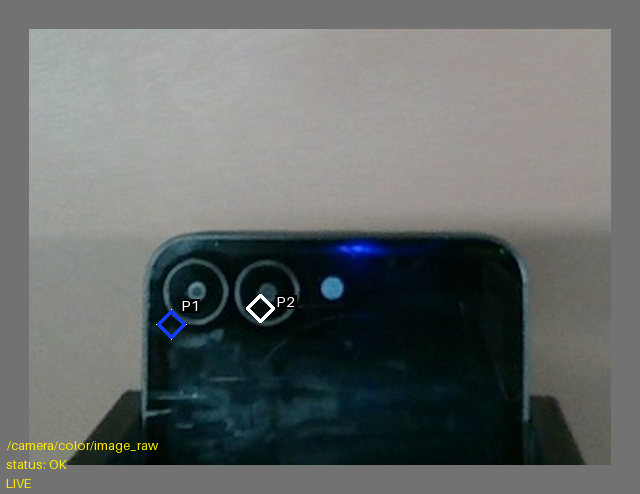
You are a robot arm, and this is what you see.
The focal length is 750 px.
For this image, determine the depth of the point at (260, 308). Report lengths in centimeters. 15.1 cm.
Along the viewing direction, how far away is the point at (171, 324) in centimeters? 15.3 cm.
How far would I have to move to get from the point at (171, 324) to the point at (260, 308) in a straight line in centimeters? 1.8 cm.
